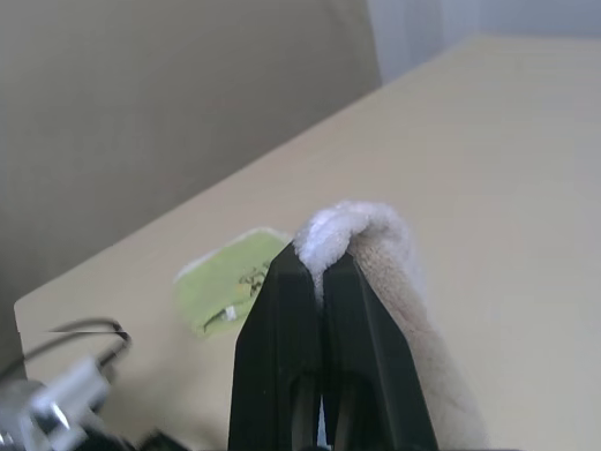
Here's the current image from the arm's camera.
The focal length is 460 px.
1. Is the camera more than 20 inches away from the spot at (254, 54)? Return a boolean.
True
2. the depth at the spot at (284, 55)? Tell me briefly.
Roughly 42.6 inches.
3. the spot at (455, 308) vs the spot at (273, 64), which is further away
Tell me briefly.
The spot at (273, 64).
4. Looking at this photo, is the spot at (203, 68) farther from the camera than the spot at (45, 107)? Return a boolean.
True
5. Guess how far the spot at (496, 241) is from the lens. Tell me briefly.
Depth: 20.5 inches.
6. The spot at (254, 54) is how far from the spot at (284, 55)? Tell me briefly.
My estimate is 3.1 inches.
